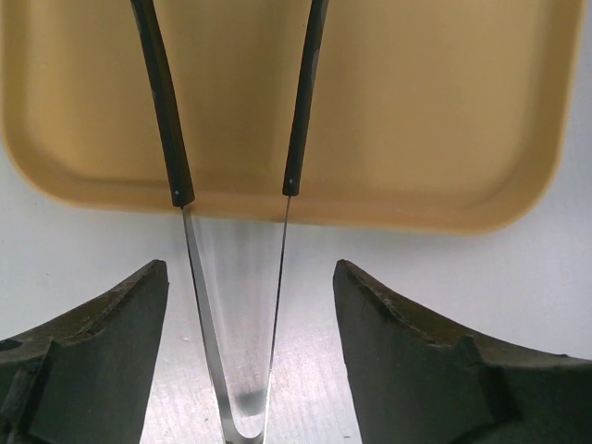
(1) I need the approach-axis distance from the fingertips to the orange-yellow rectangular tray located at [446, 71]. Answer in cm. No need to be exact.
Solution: 7 centimetres.
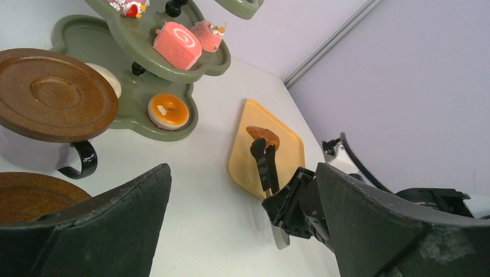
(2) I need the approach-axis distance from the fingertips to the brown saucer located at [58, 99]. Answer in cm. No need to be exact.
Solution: 10 centimetres.
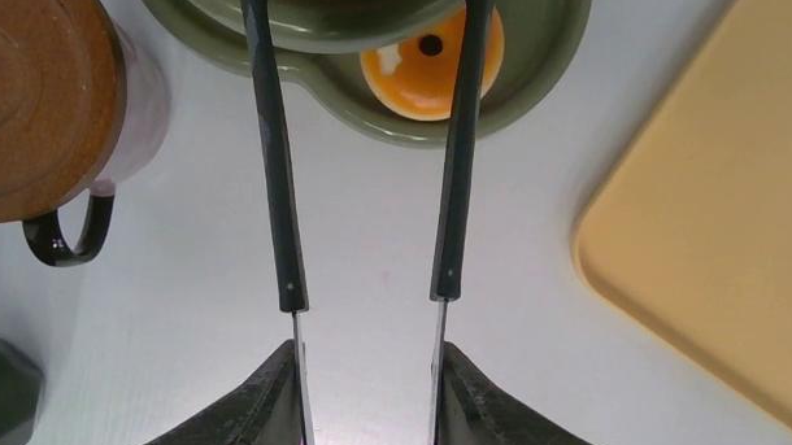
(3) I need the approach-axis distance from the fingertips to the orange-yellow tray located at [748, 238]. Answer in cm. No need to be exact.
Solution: 14 centimetres.
